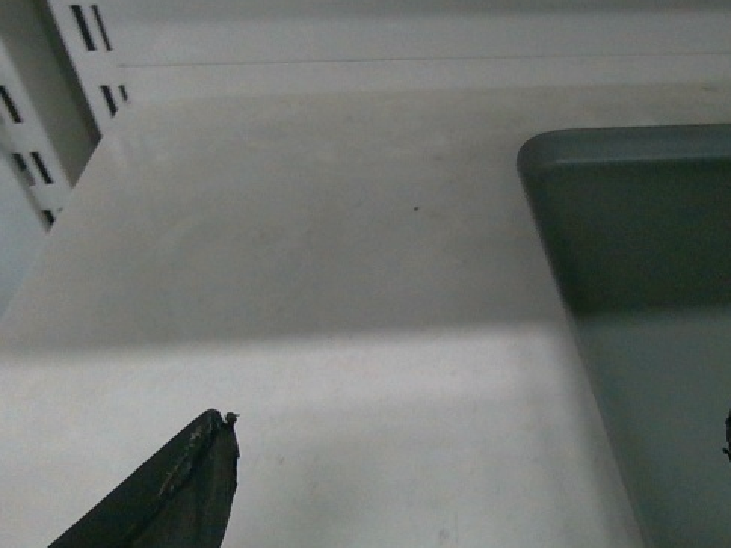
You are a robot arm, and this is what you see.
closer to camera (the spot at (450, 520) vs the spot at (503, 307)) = The spot at (450, 520).
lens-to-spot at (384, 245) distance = 28.9 cm.
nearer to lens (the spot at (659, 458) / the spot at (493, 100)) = The spot at (659, 458).
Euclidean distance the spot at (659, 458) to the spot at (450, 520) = 7.2 cm.
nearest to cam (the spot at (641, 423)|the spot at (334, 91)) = The spot at (641, 423).
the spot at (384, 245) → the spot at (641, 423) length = 13.9 cm.
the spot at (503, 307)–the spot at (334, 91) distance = 21.2 cm.
